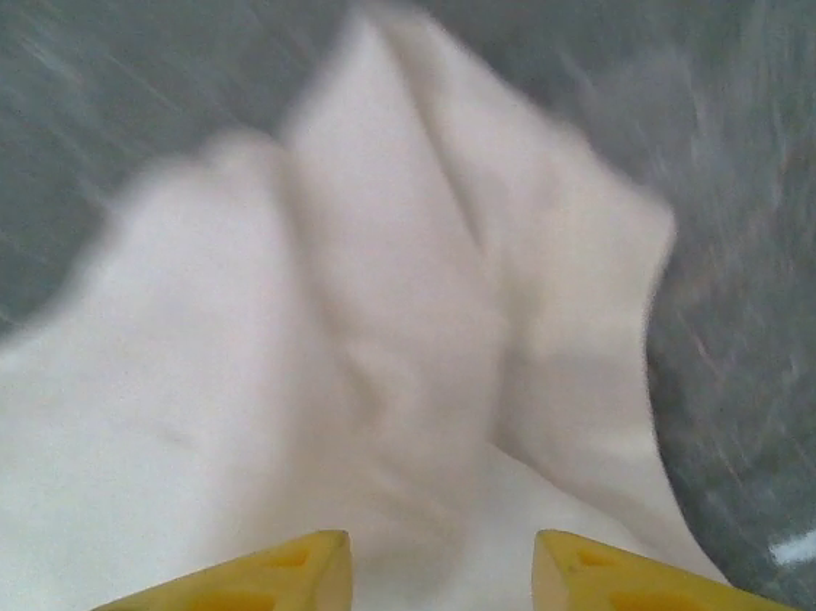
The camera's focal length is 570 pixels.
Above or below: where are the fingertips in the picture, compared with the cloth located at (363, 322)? below
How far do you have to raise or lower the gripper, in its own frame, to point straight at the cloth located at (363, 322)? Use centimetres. up: 2.6 cm
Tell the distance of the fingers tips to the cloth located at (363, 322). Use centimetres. 4.8 cm
